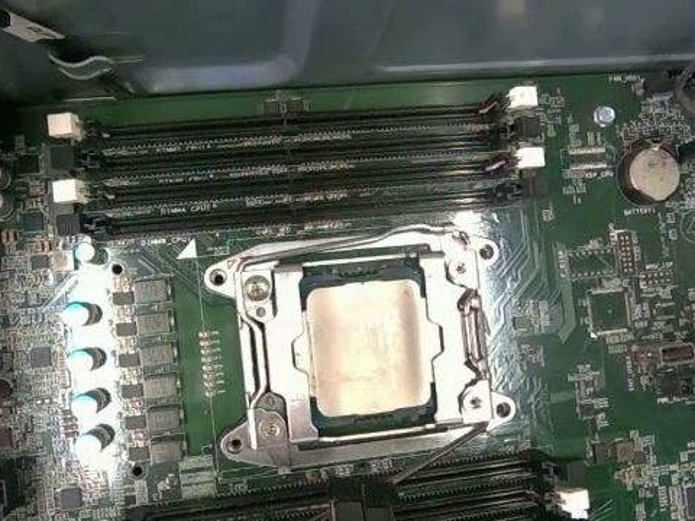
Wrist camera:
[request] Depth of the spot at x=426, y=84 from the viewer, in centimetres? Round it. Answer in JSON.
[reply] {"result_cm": 21}
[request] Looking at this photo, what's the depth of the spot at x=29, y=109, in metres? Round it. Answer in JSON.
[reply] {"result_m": 0.19}
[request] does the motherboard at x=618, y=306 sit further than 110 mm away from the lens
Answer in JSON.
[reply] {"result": true}
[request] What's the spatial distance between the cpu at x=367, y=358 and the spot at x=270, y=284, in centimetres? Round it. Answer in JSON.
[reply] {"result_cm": 4}
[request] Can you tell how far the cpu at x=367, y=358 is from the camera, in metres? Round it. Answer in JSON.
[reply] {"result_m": 0.19}
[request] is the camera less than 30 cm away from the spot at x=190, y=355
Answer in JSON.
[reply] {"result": true}
